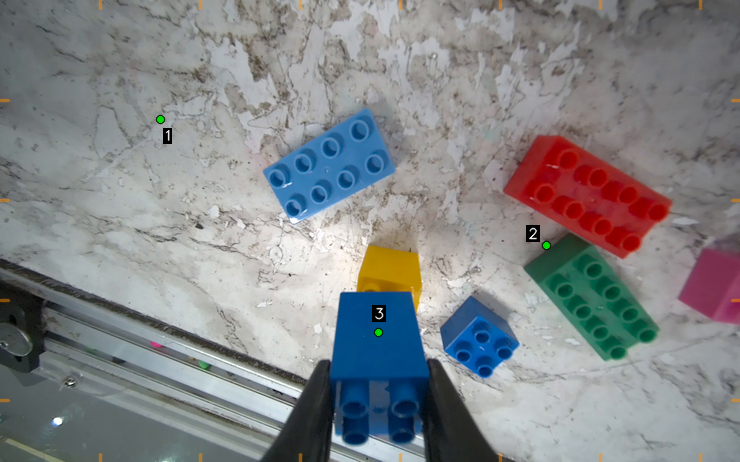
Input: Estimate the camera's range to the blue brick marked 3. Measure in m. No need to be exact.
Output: 0.09 m
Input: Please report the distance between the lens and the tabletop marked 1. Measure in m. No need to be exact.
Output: 0.15 m
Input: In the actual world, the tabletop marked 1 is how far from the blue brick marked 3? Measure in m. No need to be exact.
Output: 0.17 m
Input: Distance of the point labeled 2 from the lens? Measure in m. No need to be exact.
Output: 0.15 m
